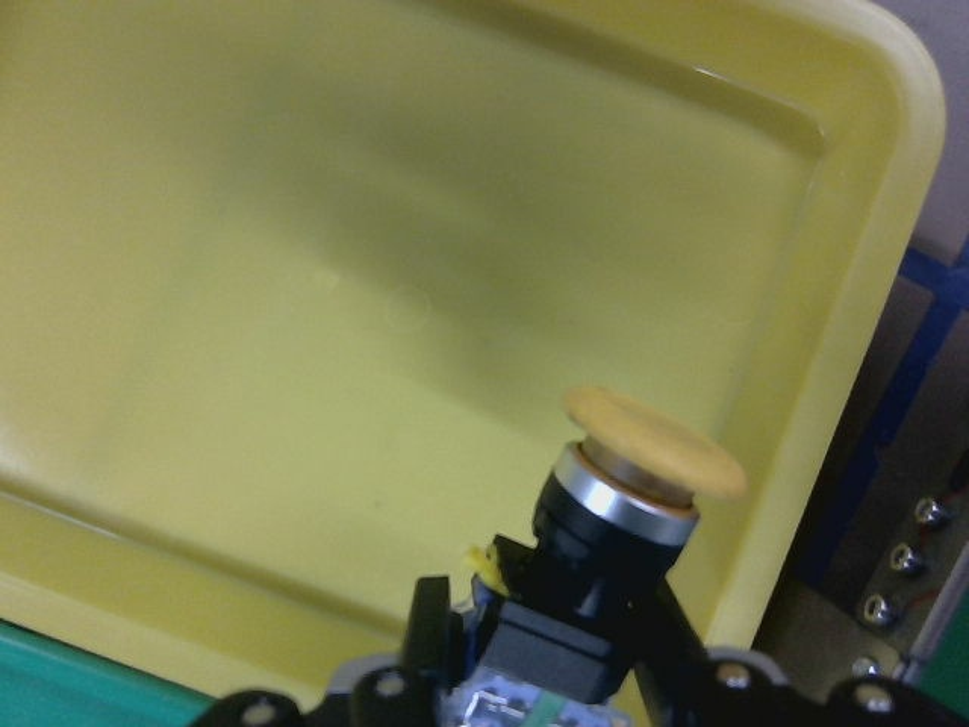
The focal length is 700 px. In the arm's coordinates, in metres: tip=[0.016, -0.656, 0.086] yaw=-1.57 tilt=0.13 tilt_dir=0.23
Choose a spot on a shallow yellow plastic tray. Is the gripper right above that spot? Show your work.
Shallow yellow plastic tray: pixel (324, 243)
Where the gripper would land: (539, 617)
Offset right in the image ≈ -0.067 m
Offset up in the image ≈ 0.101 m
Image right, in the arm's axes = (cos(yaw), sin(yaw)) = (cos(-1.57), sin(-1.57)) = (0.001, -1.000)
Image up, in the arm's axes = (-sin(yaw), cos(yaw)) = (1.000, 0.001)
Move = offset right × image right + offset up × image up = -0.067 × (0.001, -1.000) + 0.101 × (1.000, 0.001) = (0.101, 0.067) m
Goal = tip + move = (0.016, -0.656) + (0.101, 0.067) = (0.117, -0.589) m
Distance to move = √(0.101² + 0.067²) = 0.121 m
Lined up (within 0.02 m)? 0.121 ≥ 0.02, so no
